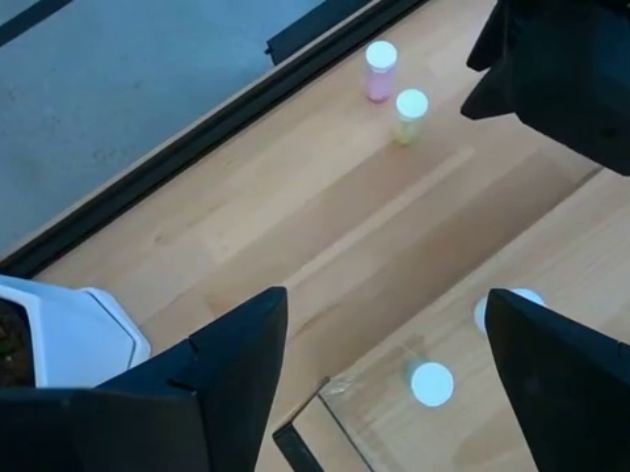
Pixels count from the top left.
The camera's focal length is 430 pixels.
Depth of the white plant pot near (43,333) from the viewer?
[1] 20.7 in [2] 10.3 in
[2]
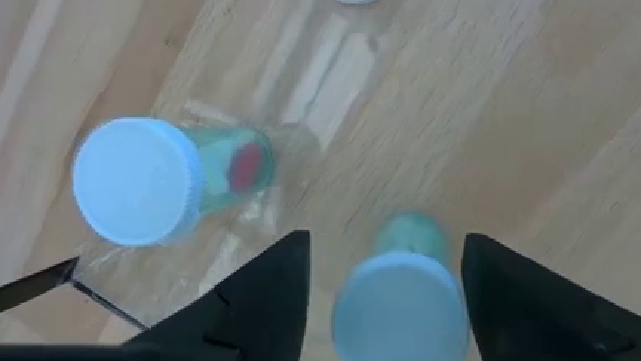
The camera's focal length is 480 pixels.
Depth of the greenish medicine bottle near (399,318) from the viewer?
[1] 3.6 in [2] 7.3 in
[1]
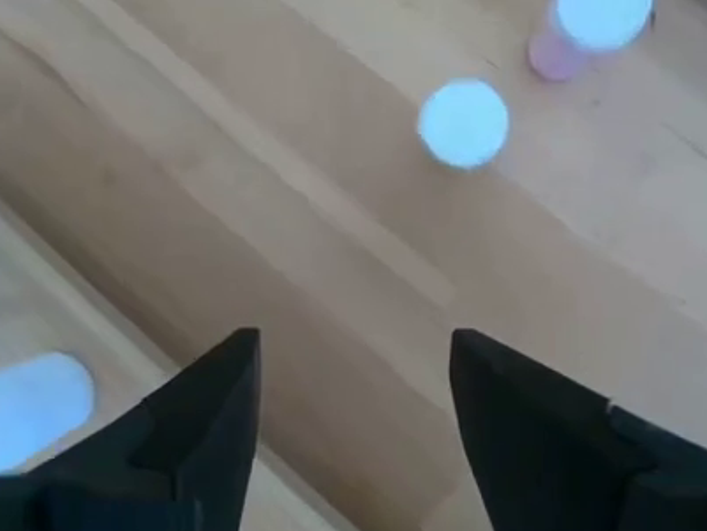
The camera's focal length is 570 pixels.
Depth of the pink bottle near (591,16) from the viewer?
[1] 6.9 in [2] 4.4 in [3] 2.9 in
[1]
